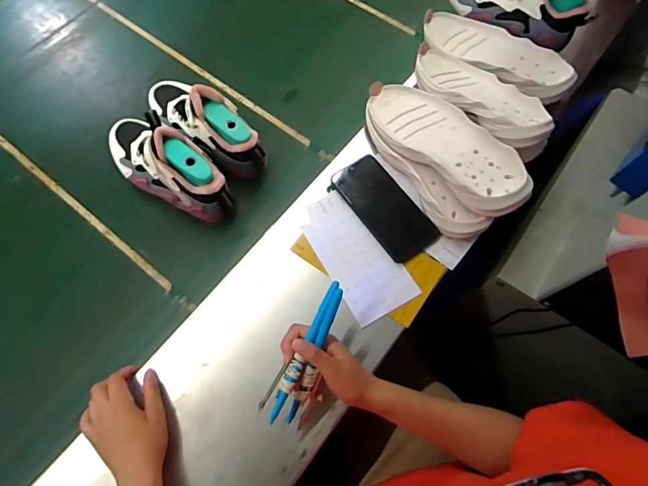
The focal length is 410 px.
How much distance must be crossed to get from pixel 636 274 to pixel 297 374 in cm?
34.5

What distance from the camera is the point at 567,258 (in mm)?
602

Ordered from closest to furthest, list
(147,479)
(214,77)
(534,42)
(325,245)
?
(147,479) → (325,245) → (534,42) → (214,77)

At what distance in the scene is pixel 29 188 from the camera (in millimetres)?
647

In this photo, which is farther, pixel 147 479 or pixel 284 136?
pixel 284 136

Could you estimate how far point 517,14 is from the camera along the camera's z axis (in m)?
0.657

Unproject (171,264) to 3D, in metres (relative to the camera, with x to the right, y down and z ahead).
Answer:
(-0.223, 0.031, 0.603)

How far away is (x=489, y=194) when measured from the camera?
0.529 m

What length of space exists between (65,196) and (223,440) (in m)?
0.446

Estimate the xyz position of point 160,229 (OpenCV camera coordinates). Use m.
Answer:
(-0.249, -0.021, 0.624)

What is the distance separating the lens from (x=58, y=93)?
72.7cm

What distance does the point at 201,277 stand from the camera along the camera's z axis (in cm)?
59.3

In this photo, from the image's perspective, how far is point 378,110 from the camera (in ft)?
2.041

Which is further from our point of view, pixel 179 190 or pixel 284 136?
pixel 284 136

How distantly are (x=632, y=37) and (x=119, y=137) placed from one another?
3.299 feet

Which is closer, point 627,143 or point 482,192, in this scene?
point 482,192

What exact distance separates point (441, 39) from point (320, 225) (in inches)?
15.15

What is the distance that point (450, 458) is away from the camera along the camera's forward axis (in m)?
0.500

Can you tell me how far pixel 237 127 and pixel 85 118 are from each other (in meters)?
0.327

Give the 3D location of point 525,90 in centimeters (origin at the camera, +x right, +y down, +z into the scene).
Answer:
(30.6, -23.2, 62.2)

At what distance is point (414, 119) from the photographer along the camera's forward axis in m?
0.607

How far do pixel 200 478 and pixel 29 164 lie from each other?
55.6cm

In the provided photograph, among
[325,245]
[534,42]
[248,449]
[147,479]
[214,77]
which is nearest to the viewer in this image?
[147,479]
